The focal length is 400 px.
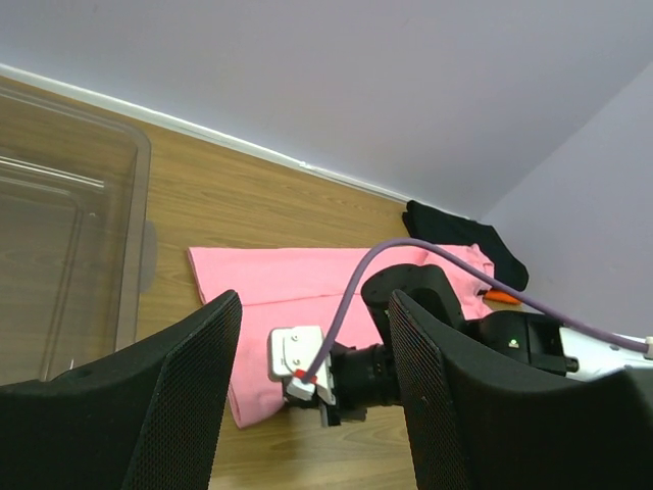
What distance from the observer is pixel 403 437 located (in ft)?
1.757

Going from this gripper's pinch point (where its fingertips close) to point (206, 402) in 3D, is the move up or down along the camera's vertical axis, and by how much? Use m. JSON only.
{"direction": "down", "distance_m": 0.024}

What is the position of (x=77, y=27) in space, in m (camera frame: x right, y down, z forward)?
(-0.371, -0.329, 0.580)

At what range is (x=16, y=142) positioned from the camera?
1.590 ft

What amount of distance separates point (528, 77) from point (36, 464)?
960 mm

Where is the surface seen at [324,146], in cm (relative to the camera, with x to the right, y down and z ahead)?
(-1.0, -22.0, 84.1)

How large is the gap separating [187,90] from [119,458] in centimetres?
72.7

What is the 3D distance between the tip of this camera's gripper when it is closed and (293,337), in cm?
18.7

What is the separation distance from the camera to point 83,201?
503mm

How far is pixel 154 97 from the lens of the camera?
683 millimetres

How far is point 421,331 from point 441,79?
0.786 metres

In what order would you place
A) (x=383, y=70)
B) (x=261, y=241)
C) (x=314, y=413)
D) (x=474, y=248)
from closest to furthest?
(x=314, y=413)
(x=261, y=241)
(x=383, y=70)
(x=474, y=248)

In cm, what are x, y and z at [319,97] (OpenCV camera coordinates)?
(-1.8, -28.9, 75.0)

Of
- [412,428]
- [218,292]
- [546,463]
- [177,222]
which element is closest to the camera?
[546,463]

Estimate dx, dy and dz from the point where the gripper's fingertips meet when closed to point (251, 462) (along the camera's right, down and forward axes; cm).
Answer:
(-7.6, 20.6, 26.5)

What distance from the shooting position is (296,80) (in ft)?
2.342

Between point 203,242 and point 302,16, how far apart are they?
1.292 feet

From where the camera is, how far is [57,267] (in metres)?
0.437

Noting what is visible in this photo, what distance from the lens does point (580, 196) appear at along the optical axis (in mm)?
909

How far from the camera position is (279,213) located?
69.4cm

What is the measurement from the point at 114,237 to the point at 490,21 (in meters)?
0.712

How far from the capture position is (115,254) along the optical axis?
436 millimetres

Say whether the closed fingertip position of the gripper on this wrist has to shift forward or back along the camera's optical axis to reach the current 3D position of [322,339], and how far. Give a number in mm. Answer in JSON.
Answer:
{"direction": "forward", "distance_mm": 194}

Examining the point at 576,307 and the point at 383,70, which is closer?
the point at 383,70

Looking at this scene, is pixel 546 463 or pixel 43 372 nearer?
pixel 546 463

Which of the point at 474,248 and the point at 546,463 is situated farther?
the point at 474,248

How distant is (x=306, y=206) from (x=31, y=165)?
1.372 feet
